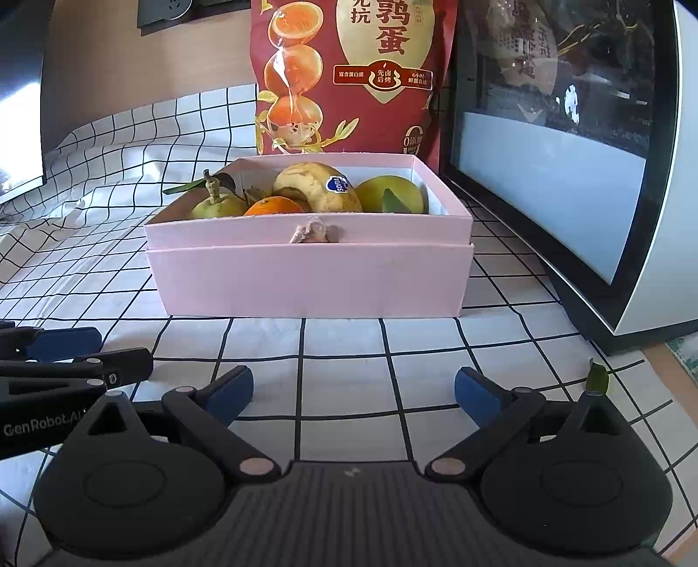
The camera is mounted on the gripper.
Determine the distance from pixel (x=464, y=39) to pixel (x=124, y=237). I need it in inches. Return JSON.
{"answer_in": 19.7}
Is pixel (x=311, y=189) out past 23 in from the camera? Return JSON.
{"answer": false}
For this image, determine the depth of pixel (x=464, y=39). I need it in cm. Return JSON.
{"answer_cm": 31.3}
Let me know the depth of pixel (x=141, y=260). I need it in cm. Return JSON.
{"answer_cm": 27.0}
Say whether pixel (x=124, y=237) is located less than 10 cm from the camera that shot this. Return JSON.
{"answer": false}
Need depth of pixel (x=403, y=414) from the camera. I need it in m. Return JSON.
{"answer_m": 0.142}
